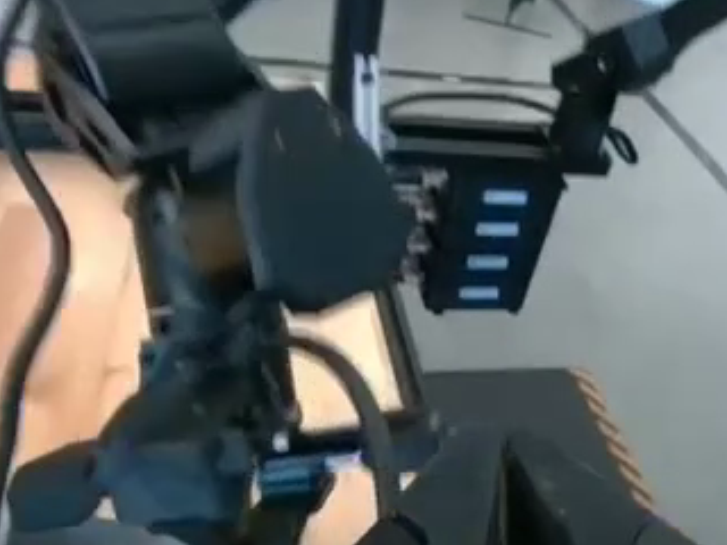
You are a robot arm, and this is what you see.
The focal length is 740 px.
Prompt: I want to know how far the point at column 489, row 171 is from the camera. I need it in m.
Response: Approx. 0.738 metres

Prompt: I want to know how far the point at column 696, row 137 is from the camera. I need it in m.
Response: Approx. 2.956 metres

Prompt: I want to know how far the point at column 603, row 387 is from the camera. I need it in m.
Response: Approx. 1.707 metres

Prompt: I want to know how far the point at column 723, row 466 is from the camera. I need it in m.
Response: Approx. 1.562 metres

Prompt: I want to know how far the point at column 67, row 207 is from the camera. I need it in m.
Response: Approx. 0.704 metres

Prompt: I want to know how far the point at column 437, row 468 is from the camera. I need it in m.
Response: Approx. 0.086 metres

